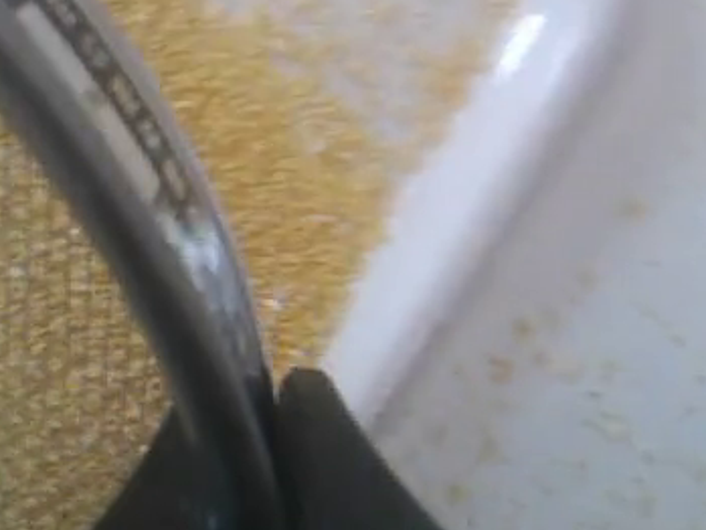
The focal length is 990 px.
What's nearer the camera in this picture, the point at (217, 51) or the point at (613, 518)? the point at (217, 51)
What depth would a depth sensor at the camera report for the point at (628, 47)? approx. 0.199 meters
Quick one: depth of the point at (472, 59)? approx. 0.192 meters
How far is the point at (522, 253) from where the picture was taken? approx. 0.208 meters
the depth at the point at (551, 203)? approx. 0.205 meters
Work out how far the point at (484, 45) is from the camera's viewpoint. approx. 0.191 meters
Distance from the point at (217, 51) to the point at (628, 47)? approx. 0.080 meters
